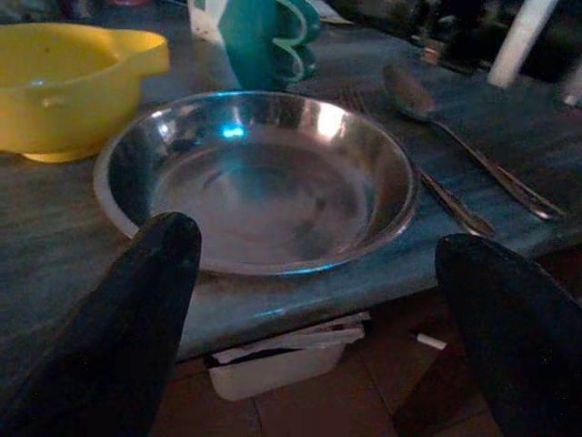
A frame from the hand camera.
The z-distance from the camera to the spot at column 386, row 282 is 17.5cm.
In terms of distance to the camera, between the spot at column 250, row 261 and the spot at column 516, row 238 the larger belongs to the spot at column 516, row 238.
In this image, the depth of the spot at column 436, row 22 is roughly 17.0cm.
The estimated depth of the spot at column 230, row 252 from the camera is 17.8cm.
Between the spot at column 386, row 282 and the spot at column 167, row 114, the distance is 15.6cm.
